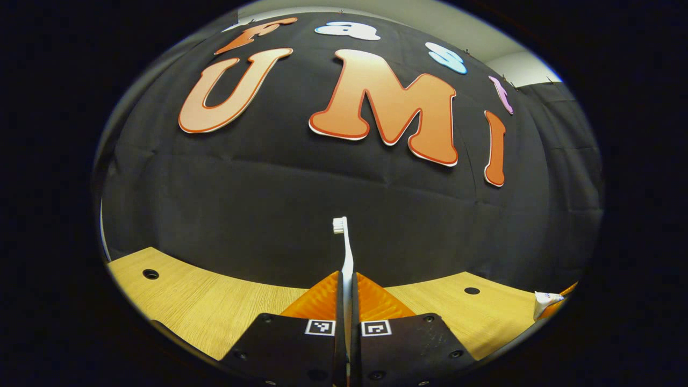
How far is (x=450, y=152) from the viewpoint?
0.377 metres

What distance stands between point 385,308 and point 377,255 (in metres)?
0.327

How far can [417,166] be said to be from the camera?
0.373 m

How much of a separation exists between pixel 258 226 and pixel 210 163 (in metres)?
0.193

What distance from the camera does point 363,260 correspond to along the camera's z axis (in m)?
0.383

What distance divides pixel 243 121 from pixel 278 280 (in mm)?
424

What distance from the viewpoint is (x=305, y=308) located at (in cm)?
7.9

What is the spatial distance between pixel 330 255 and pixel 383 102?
1.333 feet

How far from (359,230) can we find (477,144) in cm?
50.9

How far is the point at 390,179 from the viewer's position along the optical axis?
36.5 centimetres

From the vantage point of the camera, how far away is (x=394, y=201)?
1.225ft

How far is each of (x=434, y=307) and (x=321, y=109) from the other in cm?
59.3

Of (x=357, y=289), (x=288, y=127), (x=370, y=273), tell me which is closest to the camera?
(x=357, y=289)

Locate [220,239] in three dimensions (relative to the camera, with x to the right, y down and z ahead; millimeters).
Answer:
(-285, 113, 311)

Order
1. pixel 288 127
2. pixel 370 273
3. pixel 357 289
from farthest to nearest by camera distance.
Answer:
pixel 370 273
pixel 288 127
pixel 357 289

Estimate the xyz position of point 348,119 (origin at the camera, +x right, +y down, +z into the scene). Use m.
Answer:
(0.011, -0.182, 0.324)

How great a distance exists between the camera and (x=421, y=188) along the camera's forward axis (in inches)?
15.11

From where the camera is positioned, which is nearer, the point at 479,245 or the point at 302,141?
the point at 302,141

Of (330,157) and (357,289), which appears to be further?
(330,157)

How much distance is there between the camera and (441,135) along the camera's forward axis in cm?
36.3

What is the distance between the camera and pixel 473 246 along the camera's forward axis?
1.535 feet

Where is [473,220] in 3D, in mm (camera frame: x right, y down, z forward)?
(429, 89, 442)

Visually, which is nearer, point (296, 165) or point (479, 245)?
point (296, 165)
